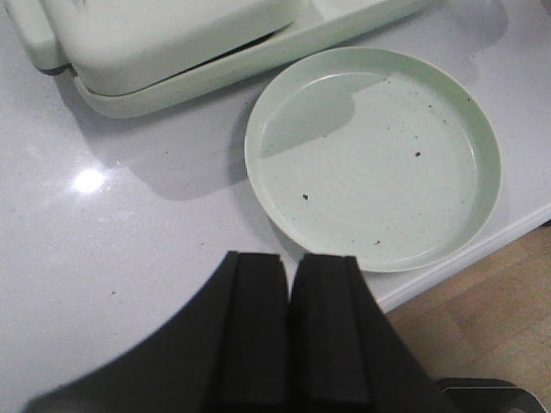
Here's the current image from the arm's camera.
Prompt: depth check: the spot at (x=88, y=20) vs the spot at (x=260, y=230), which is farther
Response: The spot at (x=260, y=230) is farther.

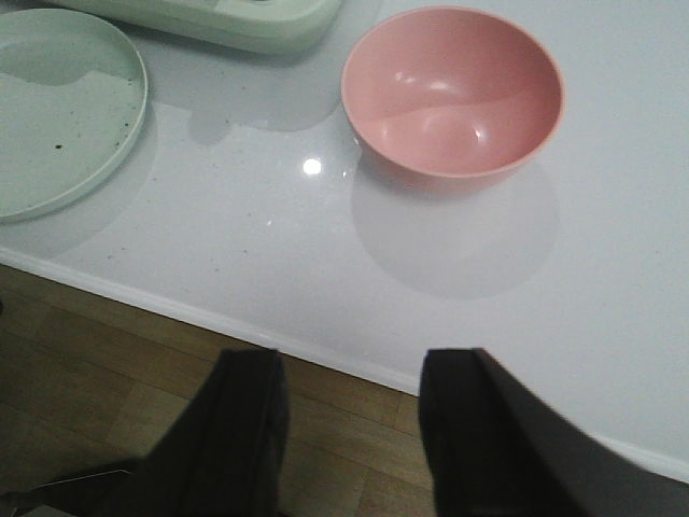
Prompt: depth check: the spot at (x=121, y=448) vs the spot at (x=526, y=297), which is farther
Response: The spot at (x=121, y=448) is farther.

